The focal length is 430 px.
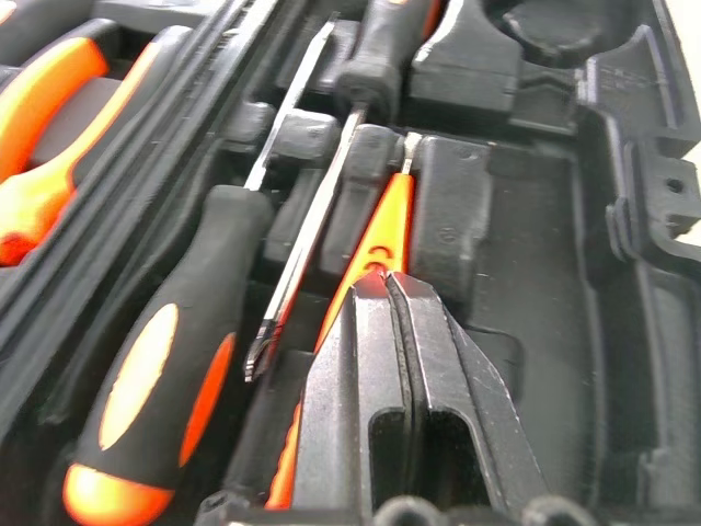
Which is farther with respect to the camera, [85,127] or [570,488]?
[85,127]

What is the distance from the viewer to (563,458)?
0.323 feet

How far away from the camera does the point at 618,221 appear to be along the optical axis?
0.365 feet

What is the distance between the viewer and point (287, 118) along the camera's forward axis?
13.4 centimetres

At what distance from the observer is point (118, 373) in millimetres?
93

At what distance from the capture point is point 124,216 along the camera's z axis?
112 millimetres

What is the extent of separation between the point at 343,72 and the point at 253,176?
4.6 cm

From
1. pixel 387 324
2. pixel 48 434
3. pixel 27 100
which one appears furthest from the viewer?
pixel 27 100

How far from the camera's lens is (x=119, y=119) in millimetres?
130

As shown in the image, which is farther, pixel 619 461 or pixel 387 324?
pixel 619 461

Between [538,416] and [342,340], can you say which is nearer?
[342,340]

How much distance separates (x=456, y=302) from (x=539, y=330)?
0.025m

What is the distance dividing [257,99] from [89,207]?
0.064m

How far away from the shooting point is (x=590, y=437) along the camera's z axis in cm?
10.0

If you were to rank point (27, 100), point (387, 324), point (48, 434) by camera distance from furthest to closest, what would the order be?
point (27, 100) > point (48, 434) > point (387, 324)

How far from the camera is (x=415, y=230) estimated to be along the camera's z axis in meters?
0.113

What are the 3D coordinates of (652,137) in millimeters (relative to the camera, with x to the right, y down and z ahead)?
(84, -36, 120)

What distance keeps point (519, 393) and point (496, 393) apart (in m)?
0.048

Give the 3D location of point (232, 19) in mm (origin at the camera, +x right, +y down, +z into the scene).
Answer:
(-42, -89, 155)

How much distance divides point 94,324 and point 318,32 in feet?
0.440

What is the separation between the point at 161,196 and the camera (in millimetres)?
118

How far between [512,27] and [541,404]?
0.140m

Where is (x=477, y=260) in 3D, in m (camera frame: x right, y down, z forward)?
(0.032, -0.001, 0.111)
